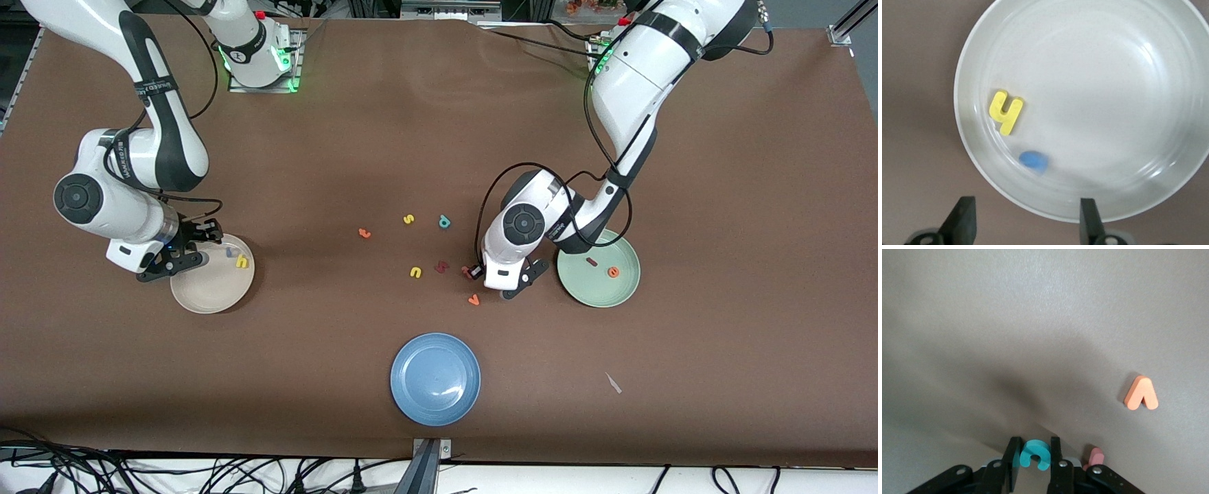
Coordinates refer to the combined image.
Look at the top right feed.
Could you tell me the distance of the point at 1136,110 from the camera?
246 mm

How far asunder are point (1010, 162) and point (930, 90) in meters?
0.090

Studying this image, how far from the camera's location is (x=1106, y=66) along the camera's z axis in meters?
0.236

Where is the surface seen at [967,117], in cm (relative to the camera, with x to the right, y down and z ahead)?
(-6.1, -0.4, 24.1)

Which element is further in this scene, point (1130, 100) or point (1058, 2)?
point (1130, 100)

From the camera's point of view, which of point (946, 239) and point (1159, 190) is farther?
point (1159, 190)

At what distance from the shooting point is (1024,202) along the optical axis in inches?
10.20

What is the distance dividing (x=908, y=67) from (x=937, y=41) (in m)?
0.033

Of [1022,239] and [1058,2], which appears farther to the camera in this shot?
[1022,239]

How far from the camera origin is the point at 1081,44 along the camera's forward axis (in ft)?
0.759

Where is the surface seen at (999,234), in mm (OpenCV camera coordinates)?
(-43, 105, 296)

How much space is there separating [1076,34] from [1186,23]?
0.255ft

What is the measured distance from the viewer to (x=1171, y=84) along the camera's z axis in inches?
9.21

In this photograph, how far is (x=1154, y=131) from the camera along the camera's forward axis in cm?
24.9

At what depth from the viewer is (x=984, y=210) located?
11.36 inches

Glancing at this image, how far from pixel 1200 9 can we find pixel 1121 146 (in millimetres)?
122

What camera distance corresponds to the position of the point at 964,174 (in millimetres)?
277
